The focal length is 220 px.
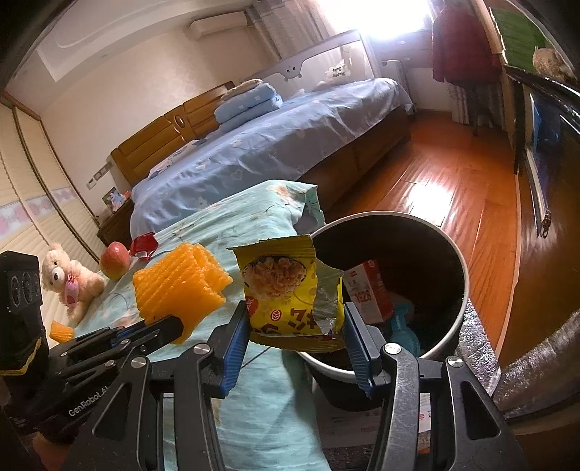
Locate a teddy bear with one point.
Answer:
(69, 281)

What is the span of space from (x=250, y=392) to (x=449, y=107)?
2597 mm

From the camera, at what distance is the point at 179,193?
593mm

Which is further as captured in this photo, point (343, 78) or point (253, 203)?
point (343, 78)

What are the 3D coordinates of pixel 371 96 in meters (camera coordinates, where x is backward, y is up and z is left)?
(-0.979, 0.848, -0.429)

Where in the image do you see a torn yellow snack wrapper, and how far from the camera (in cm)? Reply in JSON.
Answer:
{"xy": [290, 294], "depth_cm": 10.1}

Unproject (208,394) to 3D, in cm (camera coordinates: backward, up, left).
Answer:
(-6.1, -5.0, 2.9)

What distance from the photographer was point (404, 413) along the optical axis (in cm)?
4.4

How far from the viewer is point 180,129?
6.567ft

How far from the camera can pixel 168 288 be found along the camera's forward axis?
134mm

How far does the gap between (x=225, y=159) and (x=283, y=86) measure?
5.880 feet

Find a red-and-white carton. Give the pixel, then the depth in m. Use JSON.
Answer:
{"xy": [368, 292], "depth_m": 0.279}

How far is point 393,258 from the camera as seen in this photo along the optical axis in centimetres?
29.1

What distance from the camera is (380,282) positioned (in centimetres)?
28.5

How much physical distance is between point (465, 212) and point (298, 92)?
189.5cm

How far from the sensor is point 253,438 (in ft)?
0.38

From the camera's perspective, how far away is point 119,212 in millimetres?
1635

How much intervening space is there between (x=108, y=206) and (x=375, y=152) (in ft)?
7.78

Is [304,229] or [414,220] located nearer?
[414,220]

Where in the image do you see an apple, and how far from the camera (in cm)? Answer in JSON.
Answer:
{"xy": [114, 259], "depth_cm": 39.5}

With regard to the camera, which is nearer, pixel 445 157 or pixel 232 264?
pixel 232 264

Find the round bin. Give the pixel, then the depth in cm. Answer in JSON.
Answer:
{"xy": [459, 272], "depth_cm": 17.5}
